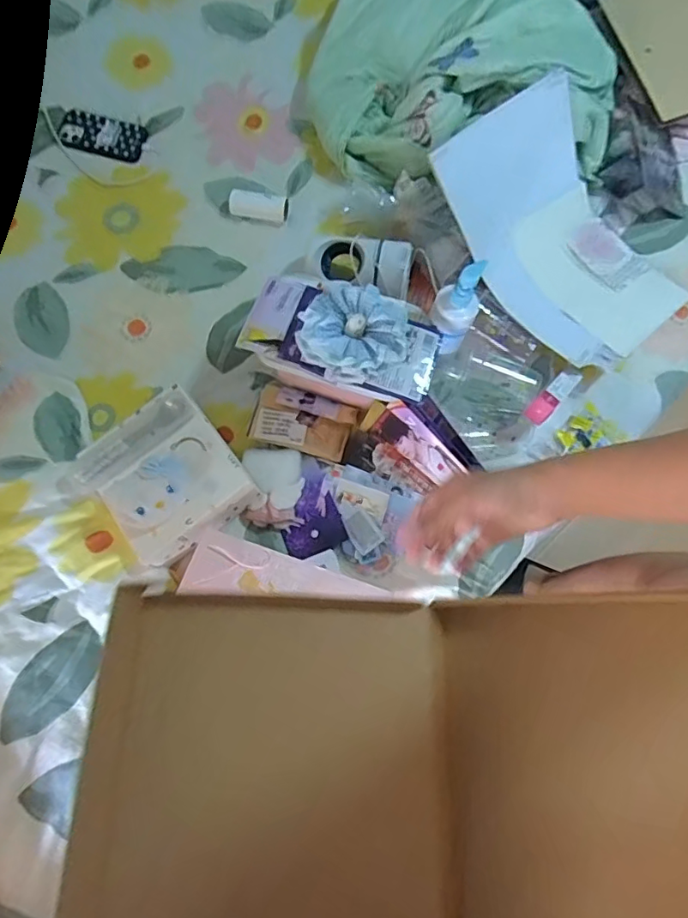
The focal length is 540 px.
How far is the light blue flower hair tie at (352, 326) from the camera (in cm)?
72.5
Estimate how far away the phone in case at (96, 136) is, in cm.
103.0
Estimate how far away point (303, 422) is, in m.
0.85
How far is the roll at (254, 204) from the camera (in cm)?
97.4
